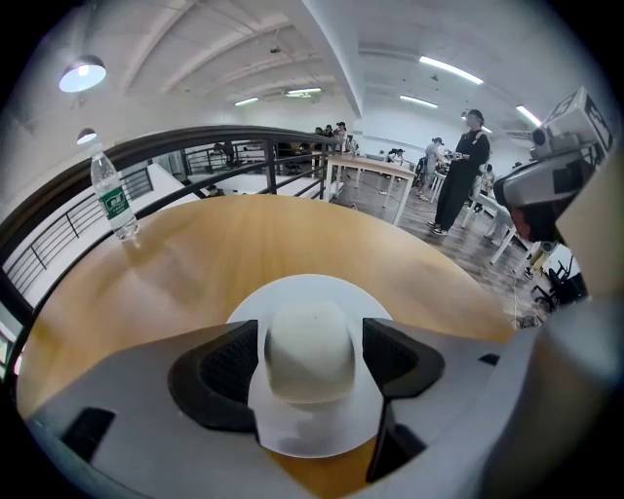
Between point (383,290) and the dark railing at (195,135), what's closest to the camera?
Point (383,290)

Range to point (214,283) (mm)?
Roughly 152 millimetres

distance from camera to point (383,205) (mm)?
Roughly 2551 millimetres

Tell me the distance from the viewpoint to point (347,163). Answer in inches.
Roughly 57.5 inches

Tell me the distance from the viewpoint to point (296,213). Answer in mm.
Roughly 295 millimetres

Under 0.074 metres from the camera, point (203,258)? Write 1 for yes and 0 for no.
0

